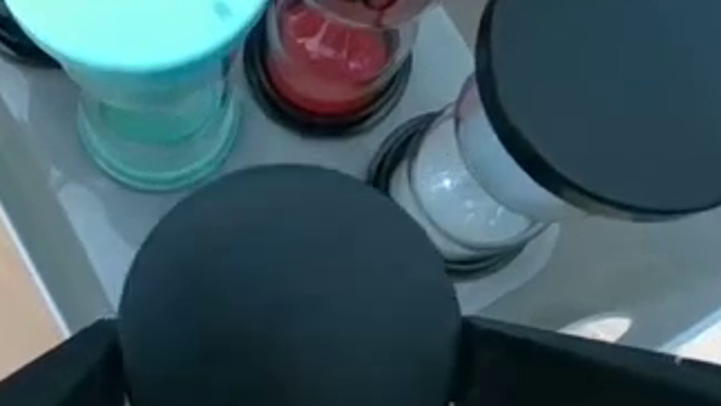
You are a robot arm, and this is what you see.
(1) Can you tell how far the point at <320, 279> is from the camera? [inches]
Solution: 3.9 inches
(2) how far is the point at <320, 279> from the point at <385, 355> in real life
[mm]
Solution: 13 millimeters
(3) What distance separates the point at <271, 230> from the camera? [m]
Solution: 0.099 meters
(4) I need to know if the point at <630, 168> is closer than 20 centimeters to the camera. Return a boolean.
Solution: true
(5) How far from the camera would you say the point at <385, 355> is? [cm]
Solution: 9.8 centimeters
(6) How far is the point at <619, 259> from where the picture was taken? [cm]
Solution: 17.0 centimeters
